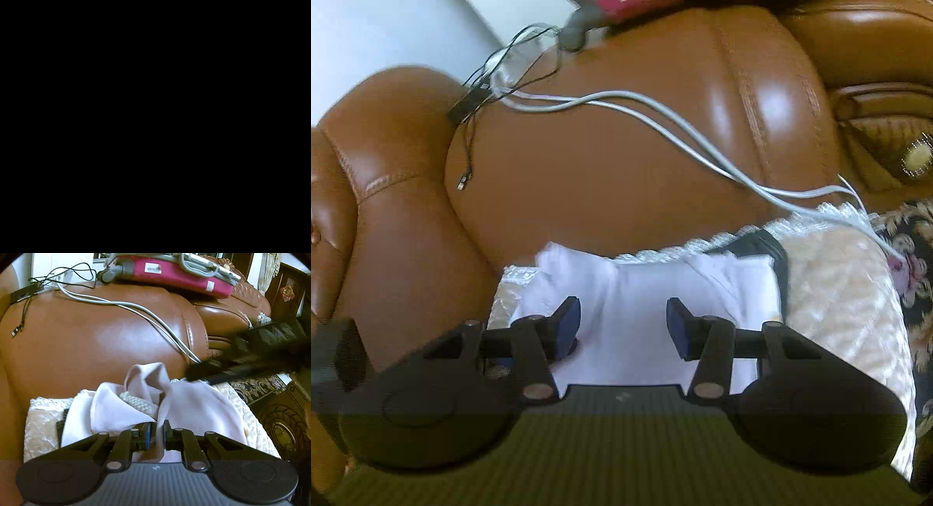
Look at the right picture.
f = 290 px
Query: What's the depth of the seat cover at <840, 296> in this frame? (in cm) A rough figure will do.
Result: 20 centimetres.
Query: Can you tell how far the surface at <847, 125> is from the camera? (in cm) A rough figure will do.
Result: 37 centimetres.
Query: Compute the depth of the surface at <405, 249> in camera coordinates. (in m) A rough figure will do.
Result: 0.35 metres.
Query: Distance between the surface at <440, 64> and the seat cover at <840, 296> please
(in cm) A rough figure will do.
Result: 136 centimetres.
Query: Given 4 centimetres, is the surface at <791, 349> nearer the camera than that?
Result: Nope.
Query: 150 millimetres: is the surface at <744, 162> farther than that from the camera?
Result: Yep.
